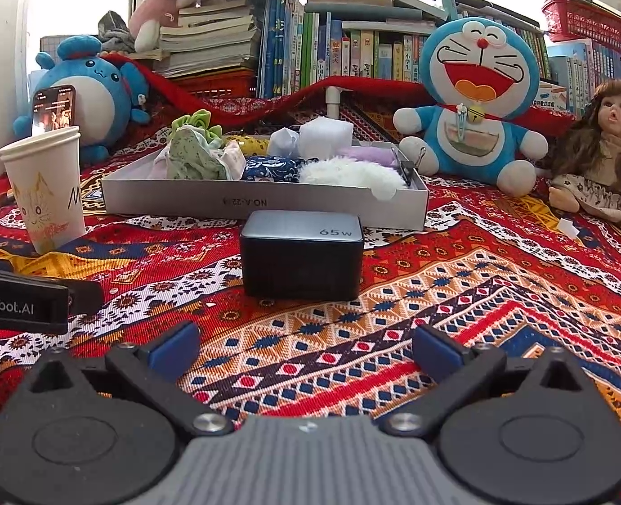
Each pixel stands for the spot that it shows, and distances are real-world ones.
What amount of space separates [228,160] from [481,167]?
1.076 feet

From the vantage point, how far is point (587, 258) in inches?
9.18

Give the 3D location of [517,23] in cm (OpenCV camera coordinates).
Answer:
(41.6, -45.5, 45.6)

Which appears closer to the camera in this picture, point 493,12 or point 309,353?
point 309,353

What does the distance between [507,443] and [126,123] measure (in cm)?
67.4

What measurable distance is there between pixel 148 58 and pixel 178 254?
19.18 inches

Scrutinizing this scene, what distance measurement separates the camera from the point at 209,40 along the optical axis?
1.617ft

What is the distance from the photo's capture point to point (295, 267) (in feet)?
0.586

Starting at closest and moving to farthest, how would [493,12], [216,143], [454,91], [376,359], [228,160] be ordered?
[376,359] → [228,160] → [216,143] → [454,91] → [493,12]

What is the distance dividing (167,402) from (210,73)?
0.589 metres

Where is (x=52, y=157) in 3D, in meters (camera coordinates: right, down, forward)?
(-0.195, -0.071, 0.191)

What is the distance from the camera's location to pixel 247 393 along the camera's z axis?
0.418 ft

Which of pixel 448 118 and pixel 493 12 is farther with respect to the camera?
pixel 493 12

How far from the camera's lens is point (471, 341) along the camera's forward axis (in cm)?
15.2

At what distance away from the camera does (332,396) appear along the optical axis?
0.127 meters

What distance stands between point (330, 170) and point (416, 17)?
1.445ft

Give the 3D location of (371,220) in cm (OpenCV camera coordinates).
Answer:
(4.8, -2.5, 26.0)

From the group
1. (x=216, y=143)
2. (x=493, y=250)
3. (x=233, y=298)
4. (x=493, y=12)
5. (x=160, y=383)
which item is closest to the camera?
(x=160, y=383)

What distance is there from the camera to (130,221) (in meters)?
0.256

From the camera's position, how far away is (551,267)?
0.219 metres

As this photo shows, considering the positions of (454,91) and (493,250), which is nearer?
(493,250)

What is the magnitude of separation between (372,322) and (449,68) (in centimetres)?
36.6

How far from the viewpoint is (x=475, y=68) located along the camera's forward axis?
34.1cm
